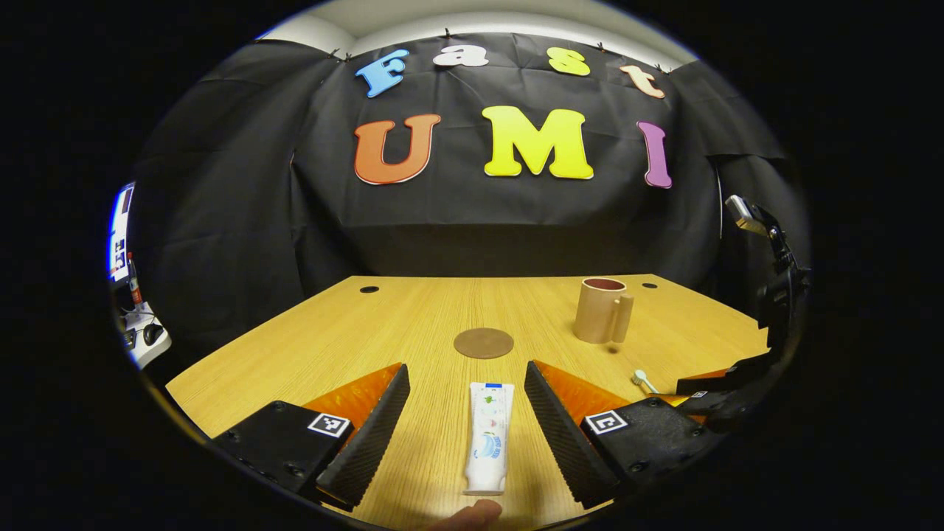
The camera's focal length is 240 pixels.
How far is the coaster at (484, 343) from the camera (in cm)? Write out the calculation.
Physical size ≈ 8.8 cm
Edge pixels: (453, 343), (513, 343)
Size in the image = 513 − 453 = 60 px
Depth = focal length × physical size ÷ size in the image = 240 × 8.8 ÷ 60 = 35.2 cm
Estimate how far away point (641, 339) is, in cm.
28.8
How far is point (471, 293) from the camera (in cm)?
53.9
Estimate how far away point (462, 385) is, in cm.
23.5
